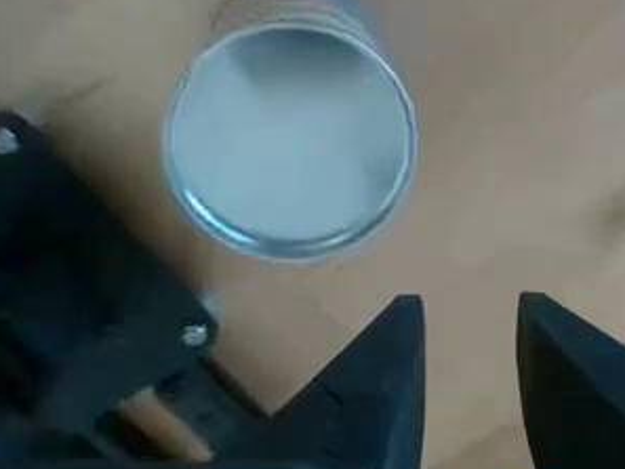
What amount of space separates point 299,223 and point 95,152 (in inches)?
5.12

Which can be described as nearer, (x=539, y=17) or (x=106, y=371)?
(x=539, y=17)

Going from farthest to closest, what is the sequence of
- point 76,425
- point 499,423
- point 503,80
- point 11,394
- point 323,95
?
point 499,423 > point 76,425 > point 503,80 > point 11,394 > point 323,95

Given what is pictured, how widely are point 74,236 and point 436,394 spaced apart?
19.4 centimetres

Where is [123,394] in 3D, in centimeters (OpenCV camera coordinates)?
(-7.9, 6.7, 30.4)

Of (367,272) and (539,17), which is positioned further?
(367,272)

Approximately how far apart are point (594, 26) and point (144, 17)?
0.18m

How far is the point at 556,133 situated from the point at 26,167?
215 millimetres

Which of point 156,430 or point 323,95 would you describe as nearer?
point 323,95

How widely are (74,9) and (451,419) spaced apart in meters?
0.27

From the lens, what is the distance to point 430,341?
0.34m

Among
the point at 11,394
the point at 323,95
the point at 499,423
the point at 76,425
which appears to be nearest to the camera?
the point at 323,95

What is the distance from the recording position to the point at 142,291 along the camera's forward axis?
0.29m

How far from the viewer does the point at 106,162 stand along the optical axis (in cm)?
29.3

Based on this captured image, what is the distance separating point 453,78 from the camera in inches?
10.93

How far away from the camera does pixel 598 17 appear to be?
0.872 ft

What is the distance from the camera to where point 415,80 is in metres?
0.28

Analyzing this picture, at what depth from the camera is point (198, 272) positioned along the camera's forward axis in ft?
1.04

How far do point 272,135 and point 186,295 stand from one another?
12.9 centimetres

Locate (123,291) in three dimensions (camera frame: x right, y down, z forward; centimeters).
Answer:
(-7.6, 2.3, 29.0)

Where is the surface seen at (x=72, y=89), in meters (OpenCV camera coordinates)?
(-0.093, -0.057, 0.278)

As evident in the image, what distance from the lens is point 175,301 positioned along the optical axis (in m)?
0.29

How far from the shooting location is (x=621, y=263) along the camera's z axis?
0.32m
